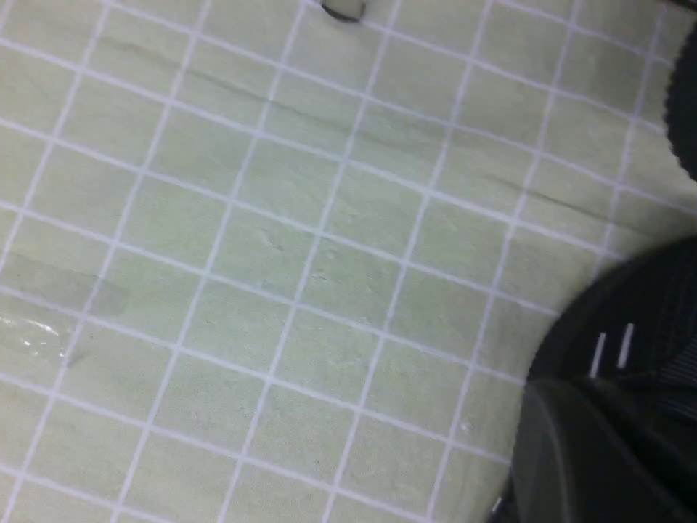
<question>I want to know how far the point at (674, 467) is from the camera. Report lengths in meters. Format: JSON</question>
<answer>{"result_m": 0.093}</answer>
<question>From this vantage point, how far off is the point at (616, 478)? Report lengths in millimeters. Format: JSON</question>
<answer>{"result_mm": 90}</answer>
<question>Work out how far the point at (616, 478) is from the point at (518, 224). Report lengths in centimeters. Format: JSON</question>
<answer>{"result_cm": 27.7}</answer>
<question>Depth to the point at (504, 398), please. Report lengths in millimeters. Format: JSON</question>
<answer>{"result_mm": 341}</answer>
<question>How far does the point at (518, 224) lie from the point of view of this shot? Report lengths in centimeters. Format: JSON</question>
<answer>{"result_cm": 35.7}</answer>
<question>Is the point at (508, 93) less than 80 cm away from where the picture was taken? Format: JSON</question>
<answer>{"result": true}</answer>
